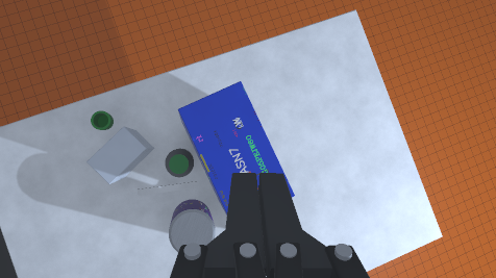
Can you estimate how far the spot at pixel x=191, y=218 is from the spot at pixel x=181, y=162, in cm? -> About 9.2 cm
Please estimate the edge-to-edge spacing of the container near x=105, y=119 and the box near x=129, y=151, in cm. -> About 3.5 cm
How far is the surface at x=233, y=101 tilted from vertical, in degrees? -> About 90 deg
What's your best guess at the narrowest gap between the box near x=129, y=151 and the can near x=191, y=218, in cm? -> About 10.8 cm
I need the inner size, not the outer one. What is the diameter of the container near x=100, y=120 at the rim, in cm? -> About 2.7 cm
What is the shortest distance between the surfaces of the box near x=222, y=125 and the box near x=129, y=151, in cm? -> About 6.8 cm
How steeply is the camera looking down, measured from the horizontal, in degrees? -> About 80 deg
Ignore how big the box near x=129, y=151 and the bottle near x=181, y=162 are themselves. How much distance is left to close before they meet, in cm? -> About 3.2 cm
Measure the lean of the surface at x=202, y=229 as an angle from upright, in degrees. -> About 90 deg
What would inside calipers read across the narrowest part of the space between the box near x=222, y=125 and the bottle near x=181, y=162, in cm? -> About 0.9 cm
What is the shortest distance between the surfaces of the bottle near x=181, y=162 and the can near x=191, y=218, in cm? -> About 5.1 cm
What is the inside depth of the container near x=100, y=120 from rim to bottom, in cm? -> About 2.7 cm
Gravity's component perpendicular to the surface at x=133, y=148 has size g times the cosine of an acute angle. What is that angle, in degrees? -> About 0 deg
